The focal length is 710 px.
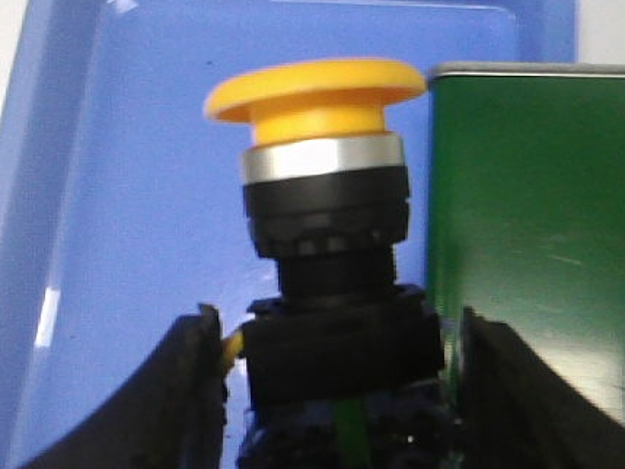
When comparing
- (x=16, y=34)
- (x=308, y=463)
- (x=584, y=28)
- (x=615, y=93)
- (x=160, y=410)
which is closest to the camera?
(x=160, y=410)

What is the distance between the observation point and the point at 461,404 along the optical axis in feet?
0.39

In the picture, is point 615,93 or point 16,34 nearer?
point 615,93

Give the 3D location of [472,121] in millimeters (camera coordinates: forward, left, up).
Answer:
(263, -60, 42)

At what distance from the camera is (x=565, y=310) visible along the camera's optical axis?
242 millimetres

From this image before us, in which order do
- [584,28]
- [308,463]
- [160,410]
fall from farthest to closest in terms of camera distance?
[584,28] > [308,463] > [160,410]

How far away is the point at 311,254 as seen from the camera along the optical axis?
0.11m

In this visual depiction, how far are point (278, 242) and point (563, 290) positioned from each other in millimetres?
160

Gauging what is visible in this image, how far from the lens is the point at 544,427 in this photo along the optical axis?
3.34 inches

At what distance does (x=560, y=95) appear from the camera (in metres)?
0.26

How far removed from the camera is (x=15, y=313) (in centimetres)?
33.3

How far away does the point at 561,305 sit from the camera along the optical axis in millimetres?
243

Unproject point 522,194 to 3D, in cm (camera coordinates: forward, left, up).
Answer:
(25.4, -7.5, 1.4)

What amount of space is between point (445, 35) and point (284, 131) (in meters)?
0.25

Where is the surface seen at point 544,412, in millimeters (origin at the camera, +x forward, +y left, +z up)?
(87, -28, -21)

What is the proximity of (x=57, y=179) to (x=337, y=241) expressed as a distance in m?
0.27

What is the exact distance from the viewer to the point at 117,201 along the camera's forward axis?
356mm

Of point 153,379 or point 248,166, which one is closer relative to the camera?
point 153,379

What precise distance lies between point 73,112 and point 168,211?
0.232 feet

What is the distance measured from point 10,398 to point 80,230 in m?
0.08

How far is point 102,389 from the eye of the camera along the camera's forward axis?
1.097 ft

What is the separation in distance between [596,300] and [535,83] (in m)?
0.08

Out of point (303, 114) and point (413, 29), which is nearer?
point (303, 114)
